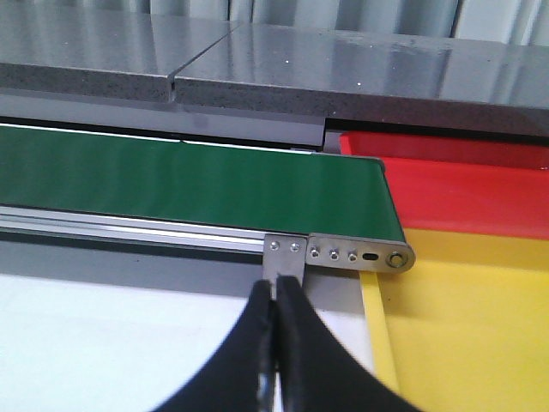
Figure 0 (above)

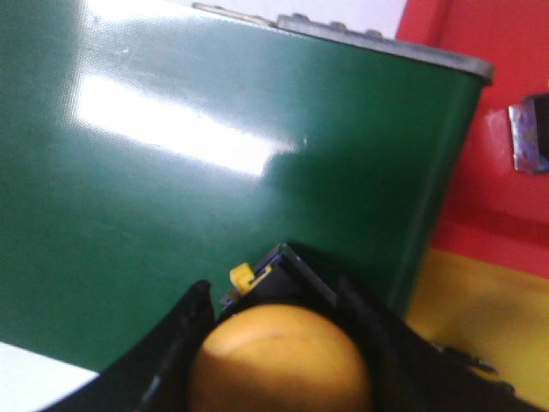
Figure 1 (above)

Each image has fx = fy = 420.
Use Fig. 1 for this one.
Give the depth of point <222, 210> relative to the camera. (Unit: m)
~0.16 meters
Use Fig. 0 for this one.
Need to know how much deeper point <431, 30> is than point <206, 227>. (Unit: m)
~0.84 meters
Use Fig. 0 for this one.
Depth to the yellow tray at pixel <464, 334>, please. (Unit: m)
~0.33 meters
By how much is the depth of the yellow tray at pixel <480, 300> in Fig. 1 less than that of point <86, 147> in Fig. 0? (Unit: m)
0.22 meters
